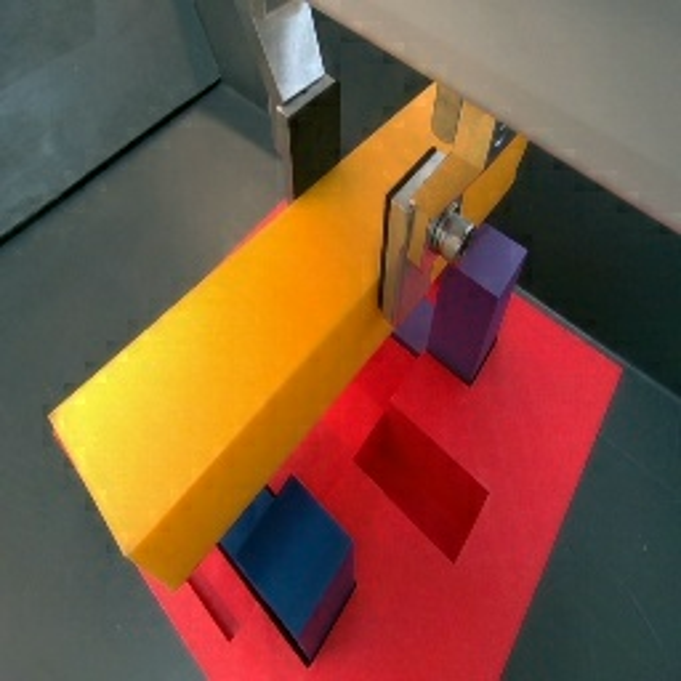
The point at (x=118, y=118) — depth? No need to be exact. Reply in plain English. -> The camera is 16 in from the point at (x=118, y=118).
How far does the camera sit from the point at (x=669, y=291)? No need to be exact. Reply in plain English. -> 10 in.
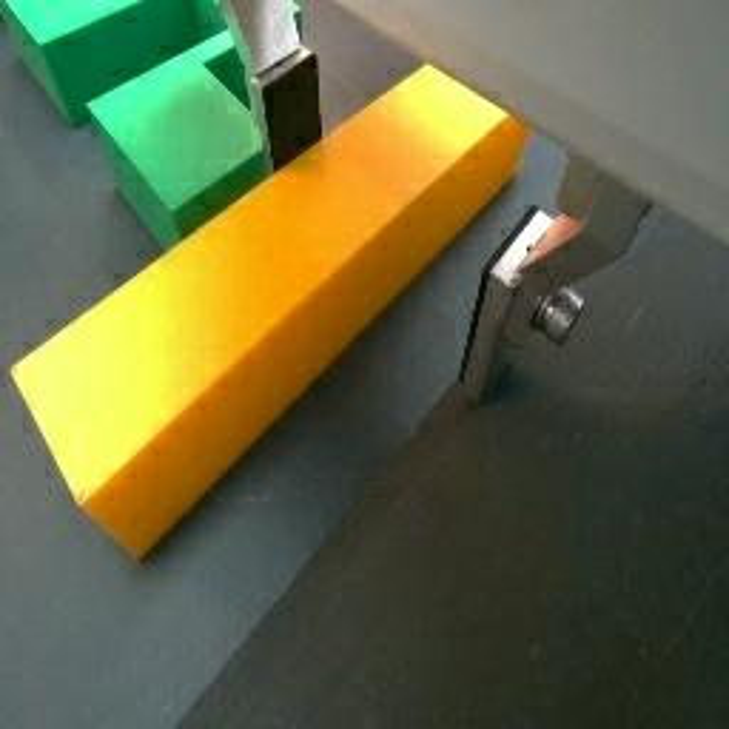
The point at (x=522, y=414) — depth? No need to be exact. Reply in plain English. -> The camera is 5 in from the point at (x=522, y=414).
How far does the camera sit from the point at (x=360, y=317)? No need to be exact. Reply in plain English. -> 6 in.
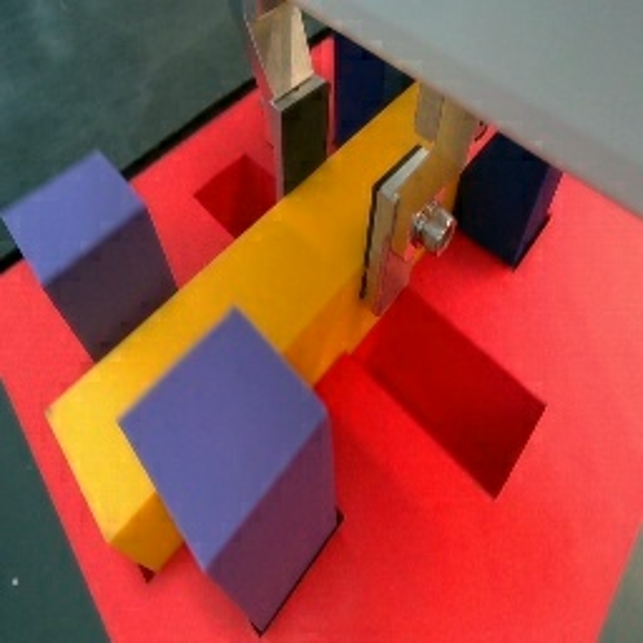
The point at (x=508, y=197) — depth? No need to be exact. Reply in plain English. -> The camera is 6 in from the point at (x=508, y=197).
How far does the camera sit from the point at (x=275, y=300)? No need to be exact. Reply in plain English. -> 5 in.
